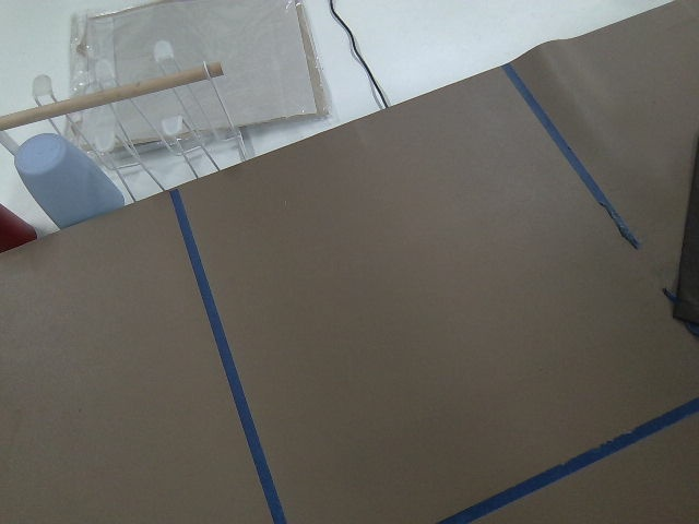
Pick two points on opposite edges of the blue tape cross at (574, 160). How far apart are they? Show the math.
Actual span ≈ 25.5 cm
Endpoints: (505, 65), (637, 248)
Apparent span = √((637 - 505)² + (248 - 65)²) = 226 px
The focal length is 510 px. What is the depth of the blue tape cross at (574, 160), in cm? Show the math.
Distance = focal length · actual span / apparent span = 510 · 25.5 / 226 = 57.5 cm
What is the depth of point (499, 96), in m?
0.573
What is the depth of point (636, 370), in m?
0.452
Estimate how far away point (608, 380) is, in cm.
45.0
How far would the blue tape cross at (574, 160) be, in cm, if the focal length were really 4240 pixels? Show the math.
Distance = focal length · actual span / apparent span = 4240 · 25.5 / 226 = 478.4 cm
